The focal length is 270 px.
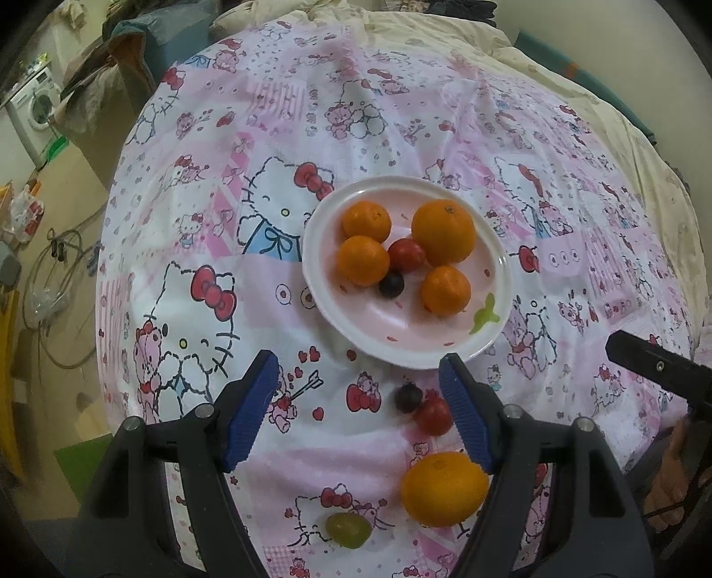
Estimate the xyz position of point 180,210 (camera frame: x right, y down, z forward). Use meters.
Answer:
(-0.167, -0.071, 0.212)

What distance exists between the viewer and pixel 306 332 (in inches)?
7.98

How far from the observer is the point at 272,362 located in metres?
0.107

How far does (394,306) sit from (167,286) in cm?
19.4

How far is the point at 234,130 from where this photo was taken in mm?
267

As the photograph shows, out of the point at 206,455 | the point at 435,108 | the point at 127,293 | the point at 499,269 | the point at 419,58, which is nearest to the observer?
the point at 206,455

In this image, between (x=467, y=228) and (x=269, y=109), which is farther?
(x=269, y=109)

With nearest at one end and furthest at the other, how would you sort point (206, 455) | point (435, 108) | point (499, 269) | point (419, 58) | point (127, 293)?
point (206, 455) → point (127, 293) → point (499, 269) → point (435, 108) → point (419, 58)

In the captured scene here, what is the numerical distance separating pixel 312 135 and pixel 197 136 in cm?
14.9

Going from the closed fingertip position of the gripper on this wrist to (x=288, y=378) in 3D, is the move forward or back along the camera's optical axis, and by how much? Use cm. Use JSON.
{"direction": "forward", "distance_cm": 5.8}

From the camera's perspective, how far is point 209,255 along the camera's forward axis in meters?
0.204

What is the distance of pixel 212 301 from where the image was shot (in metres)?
0.191

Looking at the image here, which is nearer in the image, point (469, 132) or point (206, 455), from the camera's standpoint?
point (206, 455)

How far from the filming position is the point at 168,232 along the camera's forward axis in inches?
7.99

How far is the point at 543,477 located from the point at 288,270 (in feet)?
0.979

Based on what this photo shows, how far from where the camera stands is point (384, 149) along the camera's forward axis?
0.299 m

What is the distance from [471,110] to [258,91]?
1.189ft

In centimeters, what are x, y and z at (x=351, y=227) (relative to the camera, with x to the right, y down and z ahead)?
(-0.5, -5.1, 23.6)

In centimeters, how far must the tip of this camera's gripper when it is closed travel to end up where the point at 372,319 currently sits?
9.4

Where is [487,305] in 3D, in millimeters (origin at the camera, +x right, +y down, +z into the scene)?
(121, 19, 234)

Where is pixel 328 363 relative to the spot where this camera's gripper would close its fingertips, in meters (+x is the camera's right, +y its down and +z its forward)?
(-0.021, 0.023, 0.068)

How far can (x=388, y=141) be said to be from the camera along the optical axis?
30.0 centimetres

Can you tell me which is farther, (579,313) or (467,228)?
(579,313)

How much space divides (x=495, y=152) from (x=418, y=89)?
0.175m

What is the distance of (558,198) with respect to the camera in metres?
0.323

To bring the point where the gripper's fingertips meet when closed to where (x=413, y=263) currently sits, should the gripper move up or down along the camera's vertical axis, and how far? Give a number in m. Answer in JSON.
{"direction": "up", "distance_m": 0.053}

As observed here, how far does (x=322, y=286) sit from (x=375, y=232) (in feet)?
0.224
